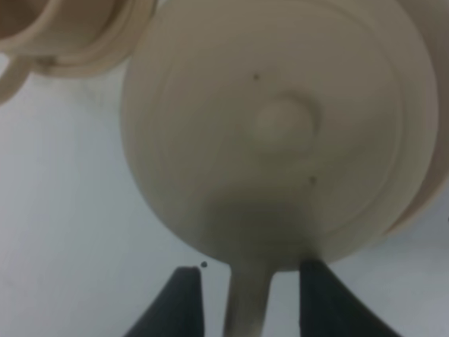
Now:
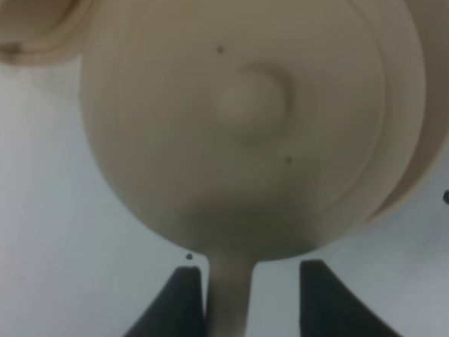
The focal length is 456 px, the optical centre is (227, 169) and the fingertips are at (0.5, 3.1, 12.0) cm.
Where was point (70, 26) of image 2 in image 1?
[104, 42]
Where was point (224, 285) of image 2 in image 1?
[244, 293]
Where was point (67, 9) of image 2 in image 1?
[103, 27]
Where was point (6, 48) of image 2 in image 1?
[43, 60]
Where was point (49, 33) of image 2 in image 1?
[85, 49]
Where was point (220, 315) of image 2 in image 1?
[239, 321]
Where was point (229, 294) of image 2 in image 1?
[247, 300]
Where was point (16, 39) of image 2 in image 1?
[55, 52]
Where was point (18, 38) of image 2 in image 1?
[58, 51]
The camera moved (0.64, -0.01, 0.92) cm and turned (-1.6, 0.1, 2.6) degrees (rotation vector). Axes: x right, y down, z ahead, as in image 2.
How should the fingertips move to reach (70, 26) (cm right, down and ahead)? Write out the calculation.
Same point in image 1: (104, 42)
Lens distortion: small
Without the rotation = (104, 42) rotated by (1.6, -0.1, -2.6) degrees = (96, 34)
Shift in x = 96 - 70 = 26 px
Pixels from centre = 96 - 227 = -131 px
Depth = (focal length * move right - pixels from centre * move ahead) / shift = (456 * 0.64 - (-131) * 0.92) / 26 = (291.84 - (-120.52)) / 26 = 412.36 / 26 = 15.9 cm
Right of the camera = (x - centre x) * depth / focal length = (70 - 227) * 15.9 / 456 = -5.5 cm
Down from the camera = (y - centre y) * depth / focal length = (26 - 169) * 15.9 / 456 = -5.0 cm
Offset = (right, down, depth) - fingertips = (-5.5, -5.0, 15.9) - (0.5, 3.1, 12.0) = (-6.0, -8.1, 3.9) cm
Would closing now pinch that exact spot? no
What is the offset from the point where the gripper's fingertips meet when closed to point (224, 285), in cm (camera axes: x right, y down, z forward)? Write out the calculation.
Same point in image 1: (244, 293)
Lens distortion: small
Without the rotation = (244, 293) rotated by (1.6, -0.1, -2.6) degrees = (248, 279)
Shift in x = 248 - 224 = 24 px
Pixels from centre = 248 - 227 = 21 px
Depth = (focal length * move right - pixels from centre * move ahead) / shift = (456 * 0.64 - 21 * 0.92) / 24 = (291.84 - 19.32) / 24 = 272.52 / 24 = 11.4 cm
Right of the camera = (x - centre x) * depth / focal length = (224 - 227) * 11.4 / 456 = -0.1 cm
Down from the camera = (y - centre y) * depth / focal length = (285 - 169) * 11.4 / 456 = 2.9 cm
Offset = (right, down, depth) - fingertips = (-0.1, 2.9, 11.4) - (0.5, 3.1, 12.0) = (-0.6, -0.2, -0.6) cm
Would closing now pinch that exact spot? yes
